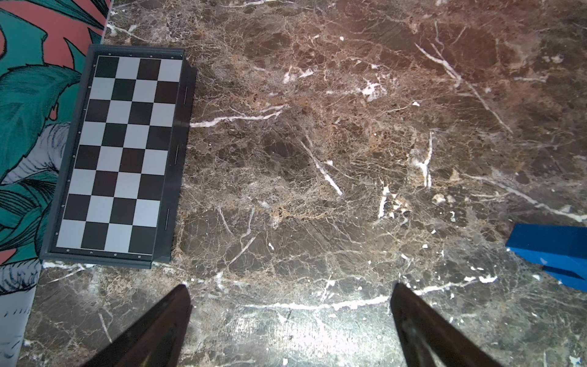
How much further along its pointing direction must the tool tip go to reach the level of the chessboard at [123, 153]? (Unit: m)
roughly 0.166 m
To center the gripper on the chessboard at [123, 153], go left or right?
left
